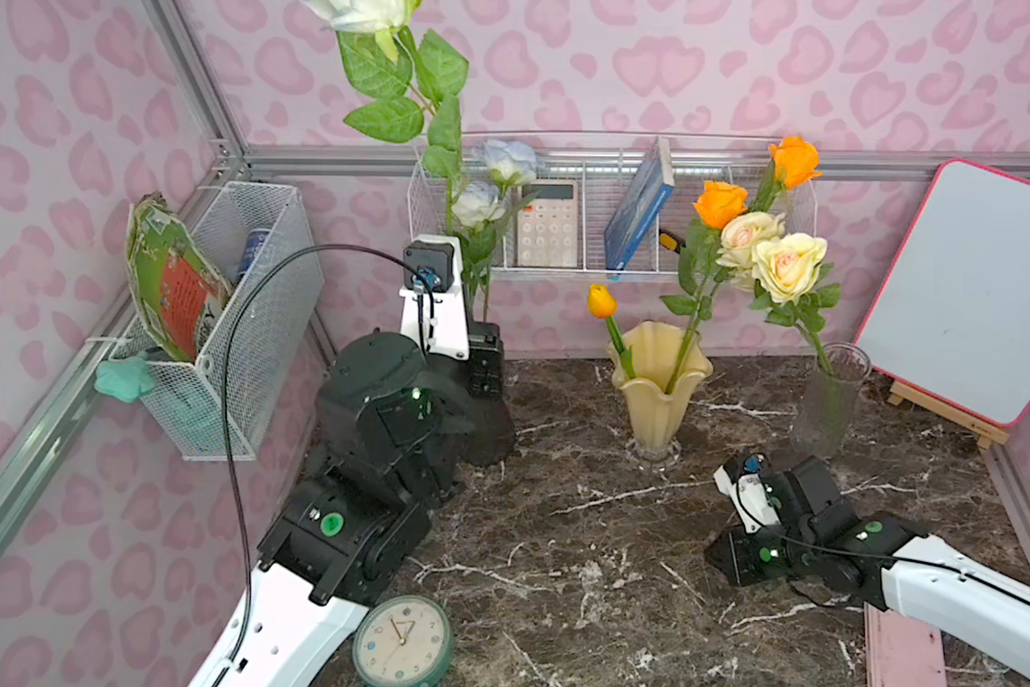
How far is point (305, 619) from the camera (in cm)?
40.6
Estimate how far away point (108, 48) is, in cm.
74.7
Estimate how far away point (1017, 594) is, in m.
0.514
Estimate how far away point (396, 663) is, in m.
0.850
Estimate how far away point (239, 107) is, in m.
0.918
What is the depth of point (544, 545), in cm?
99.2
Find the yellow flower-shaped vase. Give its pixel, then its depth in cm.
(654, 409), 94.0 cm
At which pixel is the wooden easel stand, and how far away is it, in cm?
(985, 434), 107.5 cm
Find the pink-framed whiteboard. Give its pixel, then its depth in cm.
(983, 297), 92.6 cm
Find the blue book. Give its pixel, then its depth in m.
(635, 217), 0.913 m
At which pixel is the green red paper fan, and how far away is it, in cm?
(177, 289), 76.9 cm
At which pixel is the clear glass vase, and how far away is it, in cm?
(841, 366), 100.2 cm
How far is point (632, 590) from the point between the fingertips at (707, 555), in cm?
15.1
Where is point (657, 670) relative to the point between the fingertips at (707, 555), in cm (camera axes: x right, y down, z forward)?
-6.3, 15.6, 2.5
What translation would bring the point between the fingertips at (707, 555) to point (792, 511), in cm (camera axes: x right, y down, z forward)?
6.2, -8.1, -17.1
